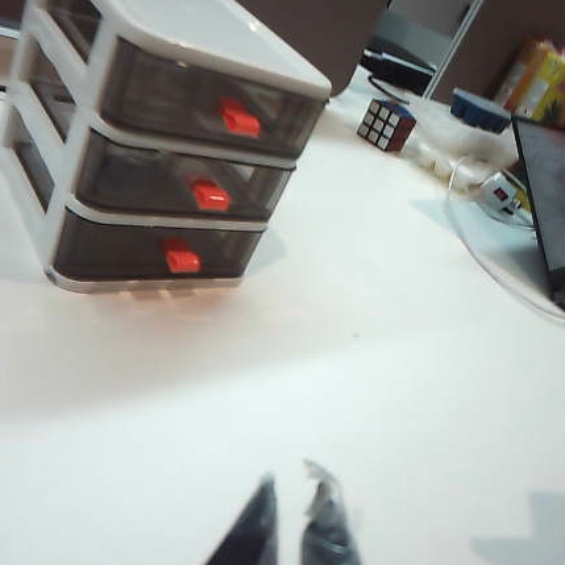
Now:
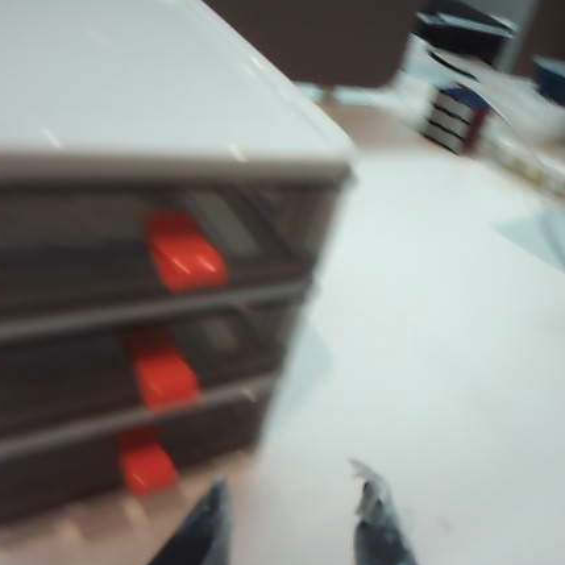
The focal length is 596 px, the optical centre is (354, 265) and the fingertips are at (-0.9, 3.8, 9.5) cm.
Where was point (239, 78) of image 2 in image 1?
[259, 39]
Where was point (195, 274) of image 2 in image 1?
[244, 128]
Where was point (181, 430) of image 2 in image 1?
[201, 249]
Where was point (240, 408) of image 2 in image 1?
[236, 245]
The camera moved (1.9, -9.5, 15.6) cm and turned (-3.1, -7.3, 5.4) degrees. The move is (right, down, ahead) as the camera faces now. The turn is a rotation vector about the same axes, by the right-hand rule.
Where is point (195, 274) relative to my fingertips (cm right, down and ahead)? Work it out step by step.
Same point in image 1: (244, 128)
Lens distortion: small
Without the rotation = (244, 128) rotated by (3.1, 7.3, -5.4) degrees = (306, 104)
Shift in y = 104 - 274 = -170 px
Pixels from centre = 104 - 265 = -161 px
Depth = (focal length * move down - pixels from centre * move ahead) / shift = (596 * (-9.5) - (-161) * 15.6) / (-170) = (-5662 - (-2511.6)) / (-170) = -3150.4 / (-170) = 18.5 cm
Right of the camera = (x - centre x) * depth / focal length = (195 - 354) * 18.5 / 596 = -4.9 cm
Down from the camera = (y - centre y) * depth / focal length = (274 - 265) * 18.5 / 596 = 0.3 cm
From the fingertips = (right, down, depth) - fingertips = (-4.9, 0.3, 18.5) - (-0.9, 3.8, 9.5) = (-4.0, -3.5, 9.0) cm
Would closing now pinch that exact spot? no
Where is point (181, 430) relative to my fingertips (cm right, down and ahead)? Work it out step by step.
Same point in image 1: (201, 249)
Lens distortion: small
Without the rotation = (201, 249) rotated by (3.1, 7.3, -5.4) degrees = (277, 228)
Shift in y = 228 - 430 = -202 px
Pixels from centre = 228 - 265 = -37 px
Depth = (focal length * move down - pixels from centre * move ahead) / shift = (596 * (-9.5) - (-37) * 15.6) / (-202) = (-5662 - (-577.2)) / (-202) = -5084.8 / (-202) = 25.2 cm
Right of the camera = (x - centre x) * depth / focal length = (181 - 354) * 25.2 / 596 = -7.3 cm
Down from the camera = (y - centre y) * depth / focal length = (430 - 265) * 25.2 / 596 = 7.0 cm
From the fingertips = (right, down, depth) - fingertips = (-7.3, 7.0, 25.2) - (-0.9, 3.8, 9.5) = (-6.4, 3.2, 15.7) cm
Would closing now pinch that exact spot? no
